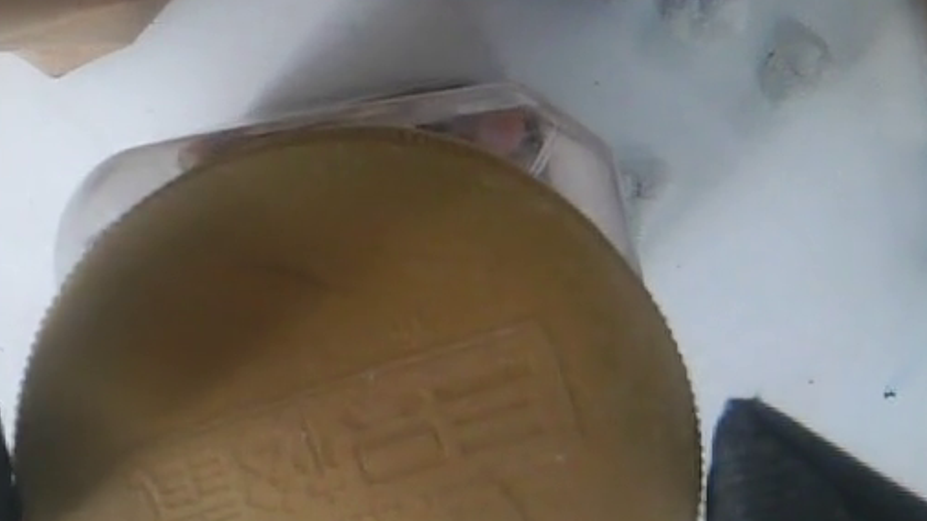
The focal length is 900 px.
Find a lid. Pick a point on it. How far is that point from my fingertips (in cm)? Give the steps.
Where the fingertips would meet: pixel (364, 465), depth ≈ 12.0 cm
Lid: pixel (357, 448), depth ≈ 11.0 cm
Ahead = object depth − fingertip depth = 11.0 − 12.0 = -1.0 cm
Right of the fingertips ≈ -0.1 cm
Down from the fingertips ≈ -0.5 cm
Distance = √(ahead² + right² + down²) = √((-1.0)² + (-0.1)² + (-0.5)²) = 1.1 cm
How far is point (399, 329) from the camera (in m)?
0.108
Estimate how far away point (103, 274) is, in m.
0.108
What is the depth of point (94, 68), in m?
0.276
